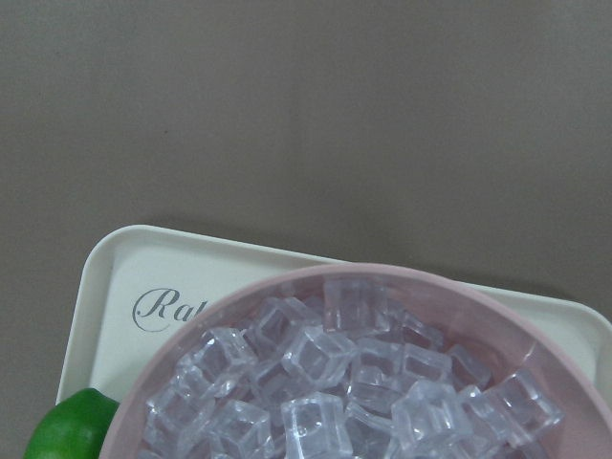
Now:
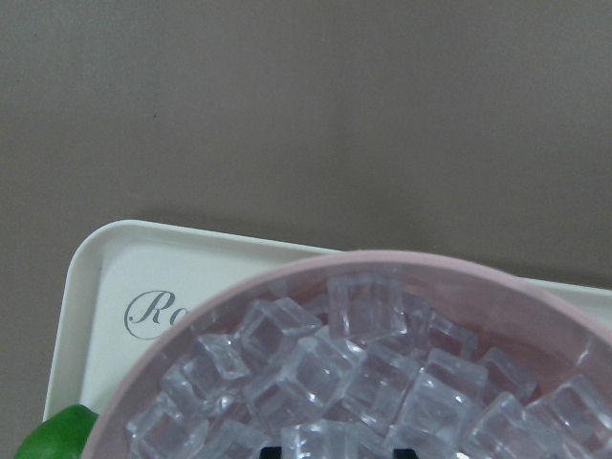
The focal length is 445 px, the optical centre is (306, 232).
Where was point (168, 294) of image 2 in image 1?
[173, 291]
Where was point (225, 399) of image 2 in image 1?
[229, 383]
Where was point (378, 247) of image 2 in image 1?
[360, 255]
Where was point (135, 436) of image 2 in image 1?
[153, 410]
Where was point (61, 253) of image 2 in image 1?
[76, 252]
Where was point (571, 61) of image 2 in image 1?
[530, 102]
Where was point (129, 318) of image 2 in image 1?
[137, 312]
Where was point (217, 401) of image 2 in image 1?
[222, 384]
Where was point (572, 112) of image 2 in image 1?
[529, 145]
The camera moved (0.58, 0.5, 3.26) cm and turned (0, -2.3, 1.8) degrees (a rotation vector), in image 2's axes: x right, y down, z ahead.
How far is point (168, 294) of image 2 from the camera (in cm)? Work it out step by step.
In image 1: (173, 291)
Lens distortion: small
Without the rotation = (173, 291) rotated by (0, 2.3, -1.8) degrees = (194, 294)
Disparity in x = 194 − 168 = 26 px
Pixels from centre = 194 − 306 = -112 px
Depth = (focal length × move right − pixels from centre × move ahead) / disparity = (445 × 0.58 − (-112) × 3.26) / 26 = (258.1 − (-365.12)) / 26 = 623.22 / 26 = 24.0 cm
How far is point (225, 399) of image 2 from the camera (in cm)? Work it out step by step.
In image 1: (229, 383)
Lens distortion: small
Without the rotation = (229, 383) rotated by (0, 2.3, -1.8) degrees = (252, 384)
Disparity in x = 252 − 225 = 27 px
Pixels from centre = 252 − 306 = -54 px
Depth = (focal length × move right − pixels from centre × move ahead) / disparity = (445 × 0.58 − (-54) × 3.26) / 27 = (258.1 − (-176.04)) / 27 = 434.14 / 27 = 16.1 cm
